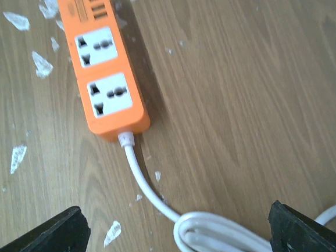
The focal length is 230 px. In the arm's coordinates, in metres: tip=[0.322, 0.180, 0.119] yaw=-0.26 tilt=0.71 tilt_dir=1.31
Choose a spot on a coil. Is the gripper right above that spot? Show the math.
Coil: pixel (223, 244)
Where the gripper would land: (179, 207)
Error right in the image ~ 0.033 m
Error up in the image ~ -0.027 m
Image right, in the arm's axes = (cos(yaw), sin(yaw)) = (cos(-0.26), sin(-0.26)) = (0.966, -0.257)
Image up, in the arm's axes = (-sin(yaw), cos(yaw)) = (0.257, 0.966)
Move = error right * image right + error up * image up = 0.033 * (0.966, -0.257) + (-0.027) * (0.257, 0.966) = (0.025, -0.035) m
Goal = tip + move = (0.322, 0.180) + (0.025, -0.035) = (0.347, 0.145) m
Distance to move = sqrt(0.025**2 + (-0.035)**2) = 0.043 m
Lined up (within 0.02 m)? 0.043 >= 0.02, so no
